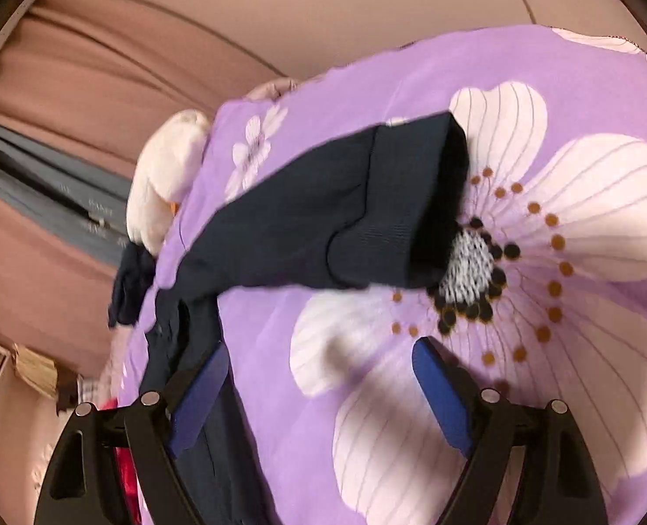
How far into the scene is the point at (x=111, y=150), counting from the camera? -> approximately 0.970 metres
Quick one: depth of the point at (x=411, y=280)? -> approximately 0.104 metres
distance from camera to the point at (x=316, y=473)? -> approximately 0.121 metres
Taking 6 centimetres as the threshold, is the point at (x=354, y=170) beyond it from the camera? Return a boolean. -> true
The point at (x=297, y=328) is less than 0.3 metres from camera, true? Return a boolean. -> true
